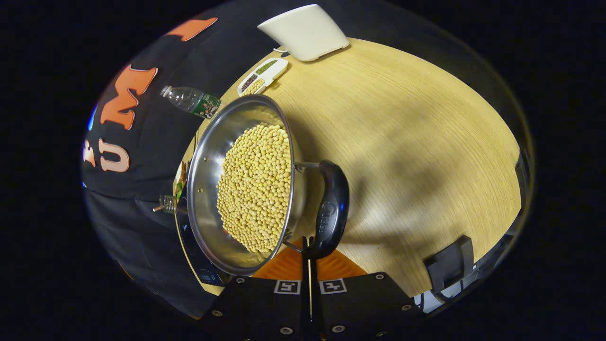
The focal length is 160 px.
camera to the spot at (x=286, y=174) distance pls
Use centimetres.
Maybe 18.4 cm.
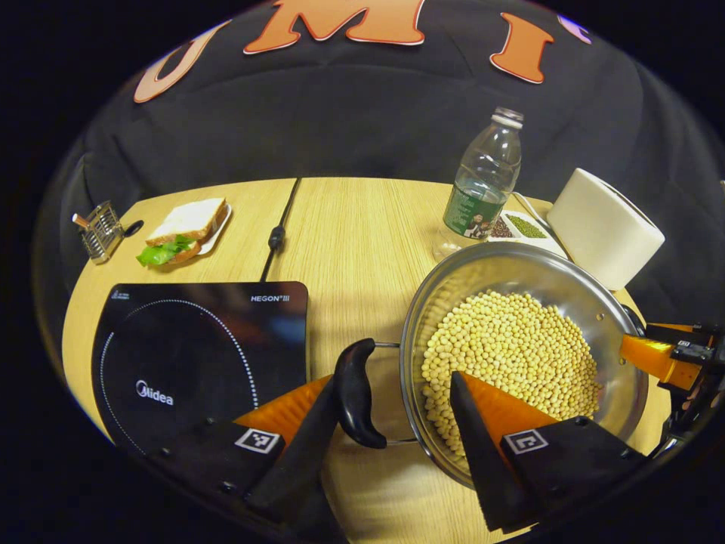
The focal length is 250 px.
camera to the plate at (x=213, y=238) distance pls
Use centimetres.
Maybe 29.1 cm.
